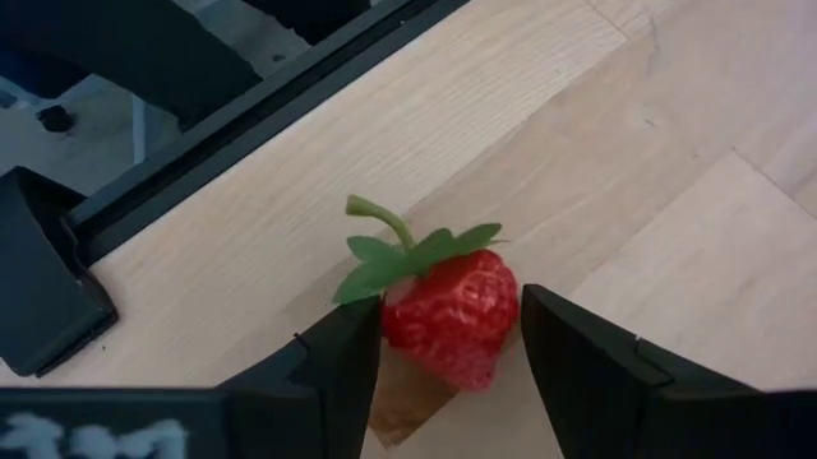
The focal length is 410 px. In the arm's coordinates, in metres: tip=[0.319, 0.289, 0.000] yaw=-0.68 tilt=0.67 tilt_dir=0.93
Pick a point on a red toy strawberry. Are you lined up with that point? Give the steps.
Red toy strawberry: pixel (452, 304)
Spot straight below the gripper: (450, 302)
Error right in the picture ≈ -0.001 m
Error up in the picture ≈ -0.003 m
Picture right, in the arm's axes = (cos(yaw), sin(yaw)) = (cos(-0.68), sin(-0.68)) = (0.778, -0.629)
Picture up, in the arm's axes = (-sin(yaw), cos(yaw)) = (0.629, 0.778)
Move = error right * picture right + error up * picture up = -0.001 * (0.778, -0.629) + (-0.003) * (0.629, 0.778) = (-0.003, -0.002) m
Target = tip + move = (0.319, 0.289) + (-0.003, -0.002) = (0.316, 0.287) m
Distance to move = sqrt((-0.003)^2 + (-0.002)^2) = 0.004 m
Lined up (within 0.02 m)? 0.004 < 0.02, so yes
